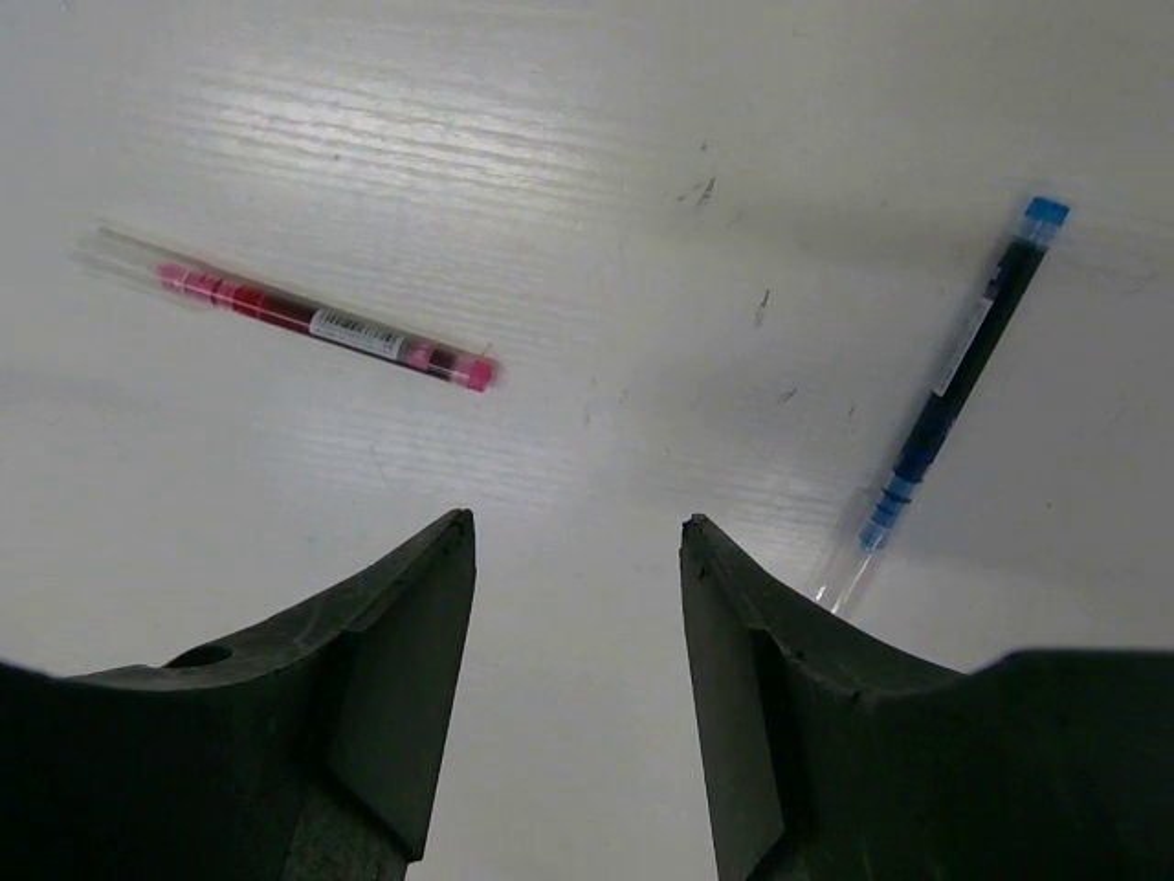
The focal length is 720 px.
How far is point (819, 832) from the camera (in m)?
0.062
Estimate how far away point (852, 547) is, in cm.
23.8
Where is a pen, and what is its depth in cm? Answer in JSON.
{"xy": [120, 256], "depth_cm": 23.6}
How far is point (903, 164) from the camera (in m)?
0.191
